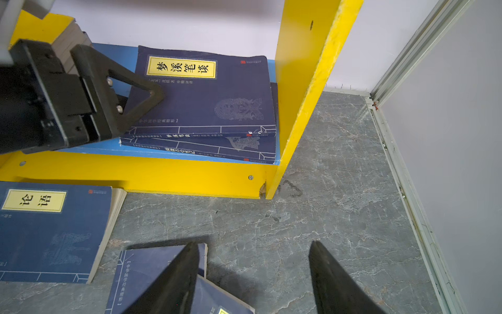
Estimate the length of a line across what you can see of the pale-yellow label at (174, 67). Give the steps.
True size ≈ 9.4 cm
Endpoints: (147, 65), (215, 70)
Size in pixels = √((215 - 147)² + (70 - 65)²) = 68 px
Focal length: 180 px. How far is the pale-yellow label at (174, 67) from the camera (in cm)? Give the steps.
Depth = focal length × true size / size in pixels = 180 × 9.4 / 68 = 24.9 cm
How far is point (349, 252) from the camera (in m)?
0.306
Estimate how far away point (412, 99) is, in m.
0.417
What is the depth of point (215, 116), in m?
0.218
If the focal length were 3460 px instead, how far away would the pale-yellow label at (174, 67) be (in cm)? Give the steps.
Depth = focal length × true size / size in pixels = 3460 × 9.4 / 68 = 478.3 cm
